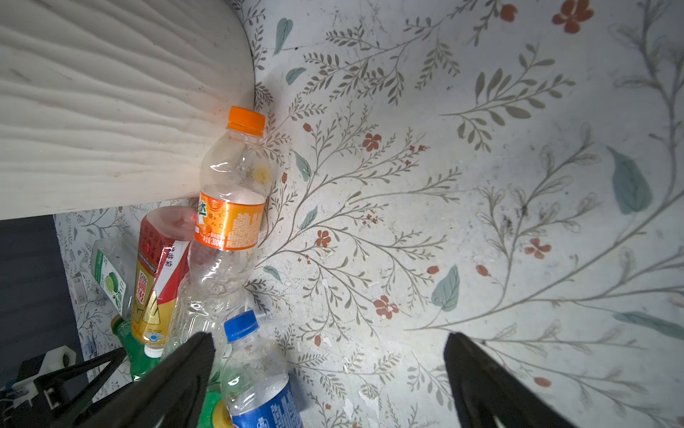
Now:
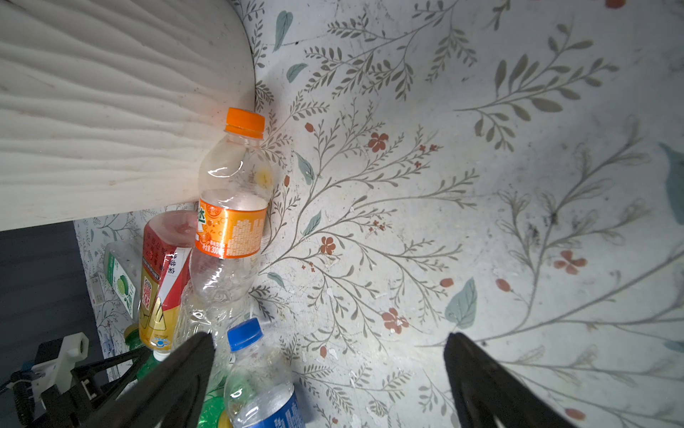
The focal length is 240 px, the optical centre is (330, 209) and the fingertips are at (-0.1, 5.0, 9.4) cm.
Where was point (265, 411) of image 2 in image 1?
[262, 397]
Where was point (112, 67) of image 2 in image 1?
[125, 63]
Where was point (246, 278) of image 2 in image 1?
[243, 271]
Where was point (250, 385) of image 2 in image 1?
[246, 375]
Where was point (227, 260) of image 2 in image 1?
[226, 253]
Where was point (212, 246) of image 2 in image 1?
[213, 238]
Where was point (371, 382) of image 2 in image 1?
[363, 367]
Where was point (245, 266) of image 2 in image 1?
[241, 260]
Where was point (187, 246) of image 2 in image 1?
[185, 240]
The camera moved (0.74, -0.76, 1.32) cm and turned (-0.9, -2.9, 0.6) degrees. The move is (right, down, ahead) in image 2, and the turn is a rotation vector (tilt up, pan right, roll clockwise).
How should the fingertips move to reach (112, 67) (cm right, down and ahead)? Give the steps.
Same point in image 1: (125, 63)
Lens distortion: small
With the camera's turn undone = (125, 63) rotated by (0.9, 2.9, -0.6) degrees = (142, 66)
Parallax in x = 142 - 112 = 30 px
Pixels from centre = 142 - 330 = -188 px
Depth = (focal length · move right - pixels from centre · move ahead) / parallax = (240 · 0.74 - (-188) · 1.32) / 30 = (177.6 - (-248.16)) / 30 = 425.76 / 30 = 14.2 cm
Right of the camera ≈ -12.9 cm
Down from the camera ≈ -7.9 cm
Offset = (right, down, depth) - fingertips = (-12.9, -7.9, 14.2) - (-0.1, 5.0, 9.4) = (-12.8, -12.9, 4.8) cm
Between the fingers? no
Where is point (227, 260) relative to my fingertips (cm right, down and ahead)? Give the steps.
Same point in image 1: (226, 253)
Lens distortion: small
With the camera's turn undone = (226, 253) rotated by (0.9, 2.9, -0.6) degrees = (241, 249)
Parallax in x = 241 - 227 = 14 px
Pixels from centre = 241 - 330 = -89 px
Depth = (focal length · move right - pixels from centre · move ahead) / parallax = (240 · 0.74 - (-89) · 1.32) / 14 = (177.6 - (-117.48)) / 14 = 295.08 / 14 = 21.1 cm
Right of the camera ≈ -9.0 cm
Down from the camera ≈ 4.2 cm
Offset = (right, down, depth) - fingertips = (-9.0, 4.2, 21.1) - (-0.1, 5.0, 9.4) = (-8.9, -0.8, 11.7) cm
Between the fingers? no
